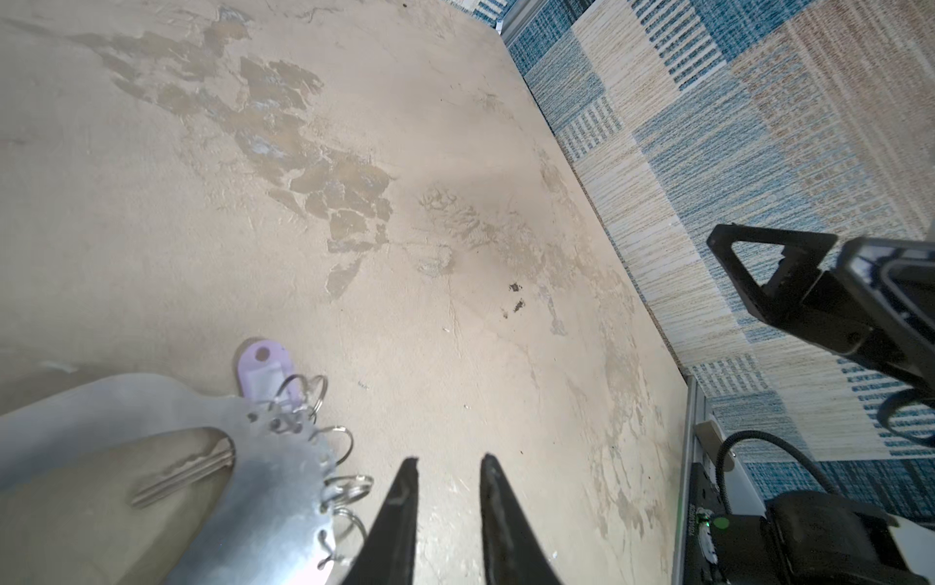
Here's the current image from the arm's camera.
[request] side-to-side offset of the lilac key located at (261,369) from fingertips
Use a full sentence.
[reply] The lateral move that lines the hand up with the lilac key located at (261,369) is 90 millimeters to the left.
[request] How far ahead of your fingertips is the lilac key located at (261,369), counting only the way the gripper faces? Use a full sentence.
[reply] Ignoring sideways offset, the lilac key located at (261,369) is ahead of the fingertips along the tool axis by 59 millimeters.
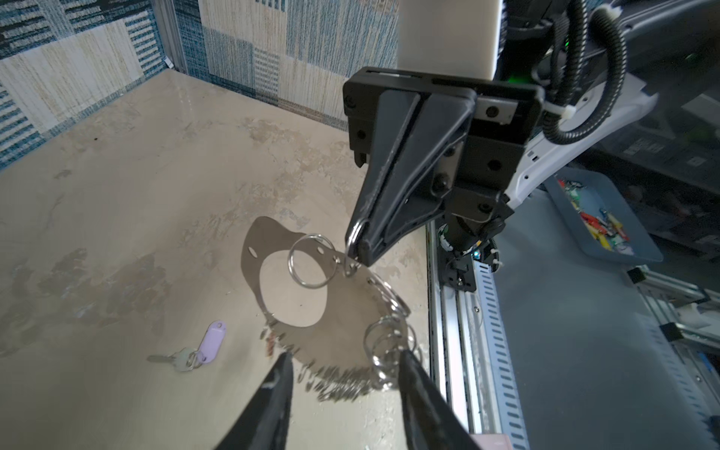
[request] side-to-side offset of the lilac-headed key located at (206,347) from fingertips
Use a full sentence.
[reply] The lateral move that lines the hand up with the lilac-headed key located at (206,347) is 177 millimeters to the left.
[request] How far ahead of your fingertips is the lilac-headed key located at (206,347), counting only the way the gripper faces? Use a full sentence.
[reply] Ignoring sideways offset, the lilac-headed key located at (206,347) is ahead of the fingertips along the tool axis by 152 millimeters.
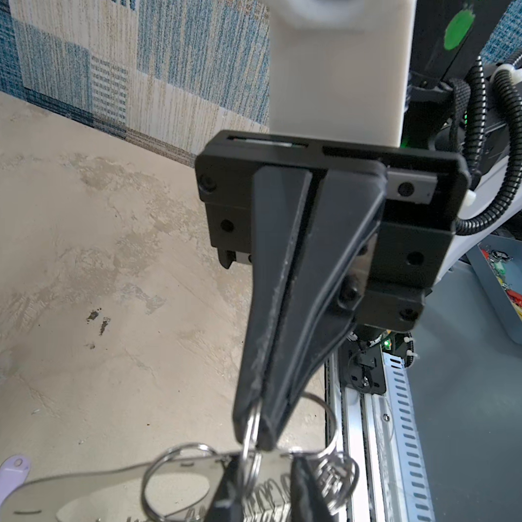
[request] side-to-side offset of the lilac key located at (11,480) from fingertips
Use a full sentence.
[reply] The lateral move that lines the hand up with the lilac key located at (11,480) is 220 millimeters to the left.
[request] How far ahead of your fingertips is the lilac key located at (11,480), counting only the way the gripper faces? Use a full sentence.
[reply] Ignoring sideways offset, the lilac key located at (11,480) is ahead of the fingertips along the tool axis by 118 millimeters.
